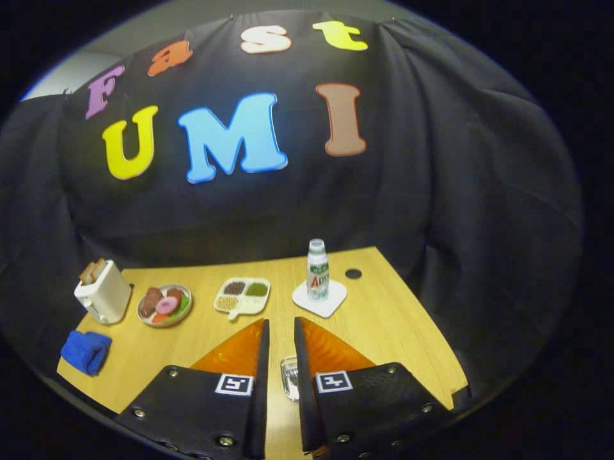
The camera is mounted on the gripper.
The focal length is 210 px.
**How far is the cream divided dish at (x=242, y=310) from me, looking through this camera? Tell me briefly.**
49.1 cm or so.

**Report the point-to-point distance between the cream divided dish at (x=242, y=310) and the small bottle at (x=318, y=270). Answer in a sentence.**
I'd say 23.3 cm.

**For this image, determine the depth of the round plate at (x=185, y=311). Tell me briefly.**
Approximately 46.0 cm.

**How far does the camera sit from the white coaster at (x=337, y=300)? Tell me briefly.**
About 51.4 cm.

